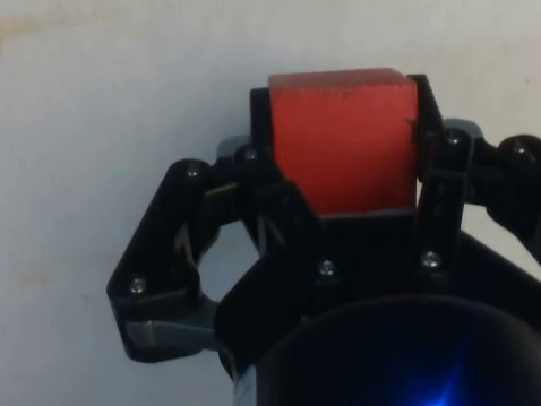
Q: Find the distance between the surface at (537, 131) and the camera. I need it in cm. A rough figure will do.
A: Around 34 centimetres.
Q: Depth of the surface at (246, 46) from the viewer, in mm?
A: Maybe 327 millimetres.
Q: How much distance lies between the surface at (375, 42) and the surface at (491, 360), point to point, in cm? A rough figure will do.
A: 24 centimetres or so.
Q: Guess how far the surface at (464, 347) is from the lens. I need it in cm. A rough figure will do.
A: Estimated at 12 centimetres.
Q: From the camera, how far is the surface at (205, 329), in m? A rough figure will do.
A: Approximately 0.15 metres.
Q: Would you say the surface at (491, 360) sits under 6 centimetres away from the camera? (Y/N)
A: N.
